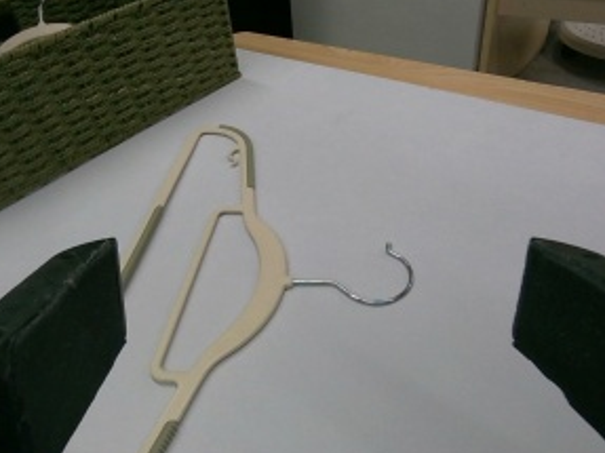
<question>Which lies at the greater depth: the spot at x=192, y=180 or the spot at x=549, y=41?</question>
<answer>The farther one is the spot at x=549, y=41.</answer>
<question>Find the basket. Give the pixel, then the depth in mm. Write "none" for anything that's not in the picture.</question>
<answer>x=43, y=112, 400mm</answer>
